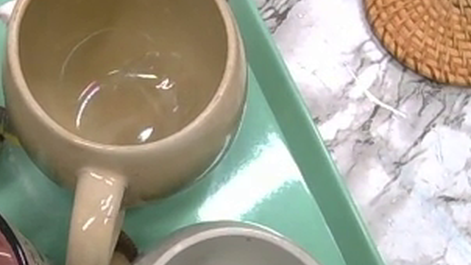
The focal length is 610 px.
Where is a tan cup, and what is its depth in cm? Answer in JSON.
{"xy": [127, 66], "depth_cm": 29.7}
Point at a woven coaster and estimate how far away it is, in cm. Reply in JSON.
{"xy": [463, 2], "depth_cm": 32.6}
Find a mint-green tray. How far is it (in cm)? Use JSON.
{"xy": [279, 181], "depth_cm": 30.7}
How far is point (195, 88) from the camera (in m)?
0.276
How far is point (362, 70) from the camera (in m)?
0.323
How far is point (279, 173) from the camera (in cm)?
30.8
